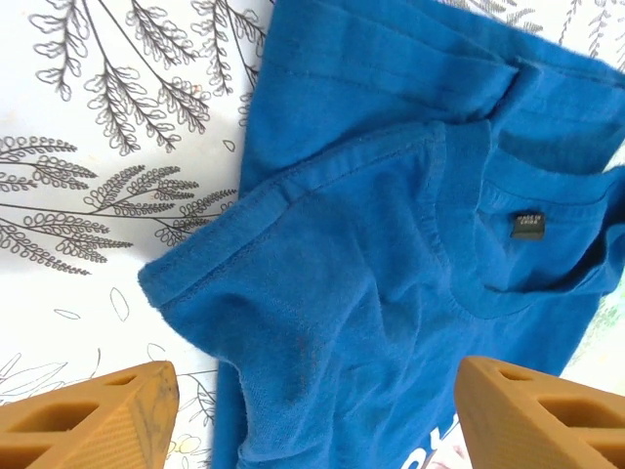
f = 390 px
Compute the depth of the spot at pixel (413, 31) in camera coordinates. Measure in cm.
12.1

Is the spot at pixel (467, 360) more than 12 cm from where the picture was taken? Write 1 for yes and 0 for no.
0

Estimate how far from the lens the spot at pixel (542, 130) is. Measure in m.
0.179

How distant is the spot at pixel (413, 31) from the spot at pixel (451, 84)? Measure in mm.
23

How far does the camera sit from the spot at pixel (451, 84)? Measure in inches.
5.2

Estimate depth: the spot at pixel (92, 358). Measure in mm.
119

